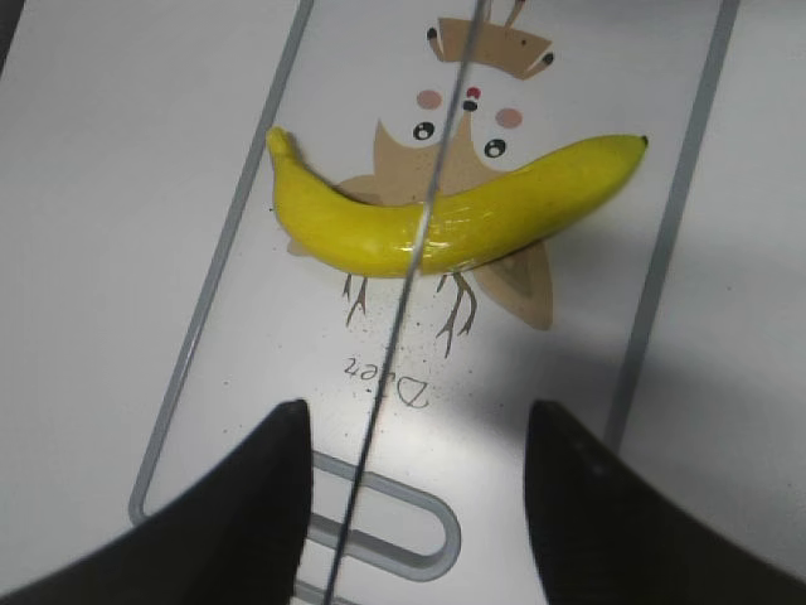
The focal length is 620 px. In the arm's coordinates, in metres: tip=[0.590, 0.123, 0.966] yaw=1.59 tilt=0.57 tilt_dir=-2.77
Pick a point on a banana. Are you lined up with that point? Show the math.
Banana: pixel (482, 223)
Spot straight below the gripper: (493, 416)
Error right in the picture ≈ 0.000 m
Error up in the picture ≈ 0.086 m
Picture right, in the arm's axes = (cos(yaw), sin(yaw)) = (cos(1.59), sin(1.59)) = (-0.019, 1.000)
Picture up, in the arm's axes = (-sin(yaw), cos(yaw)) = (-1.000, -0.019)
Move = error right * picture right + error up * picture up = 0.000 * (-0.019, 1.000) + 0.086 * (-1.000, -0.019) = (-0.086, -0.002) m
Goal = tip + move = (0.590, 0.123) + (-0.086, -0.002) = (0.504, 0.121) m
Length of the move = sqrt((-0.086)^2 + (-0.002)^2) = 0.086 m
Lined up (within 0.02 m)? 0.086 >= 0.02, so no
